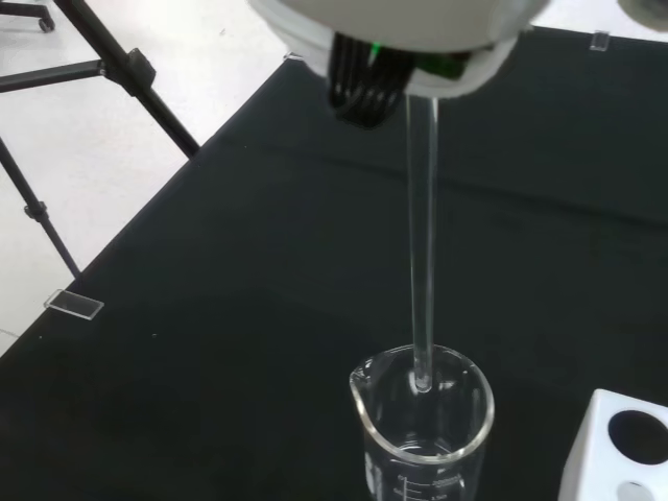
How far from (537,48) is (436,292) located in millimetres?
414

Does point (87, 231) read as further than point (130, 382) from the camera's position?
Yes

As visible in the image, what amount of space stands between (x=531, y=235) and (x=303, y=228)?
0.195 meters

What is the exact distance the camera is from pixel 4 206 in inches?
70.03

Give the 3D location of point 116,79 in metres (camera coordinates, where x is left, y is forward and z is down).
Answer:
(0.218, 0.636, -0.170)

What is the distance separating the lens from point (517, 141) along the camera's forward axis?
2.075ft

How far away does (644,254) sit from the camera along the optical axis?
1.680 feet

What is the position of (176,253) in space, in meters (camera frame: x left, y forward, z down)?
(0.137, 0.549, 0.001)

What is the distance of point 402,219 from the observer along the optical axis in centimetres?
56.1

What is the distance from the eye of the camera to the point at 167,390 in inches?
17.67

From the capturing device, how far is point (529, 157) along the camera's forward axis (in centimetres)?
61.3

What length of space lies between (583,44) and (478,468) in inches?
23.48

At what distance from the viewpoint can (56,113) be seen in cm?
208.7

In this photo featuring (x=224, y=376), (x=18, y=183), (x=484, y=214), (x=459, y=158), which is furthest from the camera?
(x=18, y=183)

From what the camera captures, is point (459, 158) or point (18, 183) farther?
point (18, 183)

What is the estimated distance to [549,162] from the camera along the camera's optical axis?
0.605m

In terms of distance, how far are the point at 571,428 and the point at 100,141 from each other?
1830 millimetres
